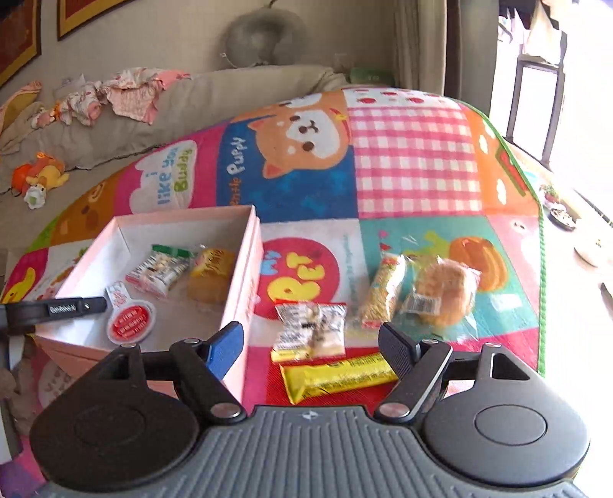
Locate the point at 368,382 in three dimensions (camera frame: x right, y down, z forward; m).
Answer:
(0.048, 0.099, 0.211)

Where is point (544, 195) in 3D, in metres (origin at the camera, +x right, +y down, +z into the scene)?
(1.796, -0.484, 1.598)

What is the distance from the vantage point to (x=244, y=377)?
22.6cm

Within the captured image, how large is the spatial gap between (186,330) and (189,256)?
108 millimetres

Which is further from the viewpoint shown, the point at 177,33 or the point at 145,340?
the point at 177,33

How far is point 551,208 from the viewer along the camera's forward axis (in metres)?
1.541

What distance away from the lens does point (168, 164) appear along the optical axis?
409 mm

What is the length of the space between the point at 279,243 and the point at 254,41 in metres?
1.013

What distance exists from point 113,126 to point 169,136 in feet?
0.998

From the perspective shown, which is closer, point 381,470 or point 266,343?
point 381,470

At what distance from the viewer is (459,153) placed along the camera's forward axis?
380 mm

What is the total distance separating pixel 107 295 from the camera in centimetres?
28.9

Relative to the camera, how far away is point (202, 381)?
6.8 cm

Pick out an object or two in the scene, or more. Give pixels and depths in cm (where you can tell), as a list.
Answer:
- wrapped round bun (444,295): 25.1 cm
- yellow bar (339,377): 20.7 cm
- slim wafer stick (383,290): 27.3 cm
- clear nut packet (312,331)

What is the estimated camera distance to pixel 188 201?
0.401 metres

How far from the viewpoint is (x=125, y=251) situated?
0.335 metres

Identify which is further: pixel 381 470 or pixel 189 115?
pixel 189 115

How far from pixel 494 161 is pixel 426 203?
156 millimetres
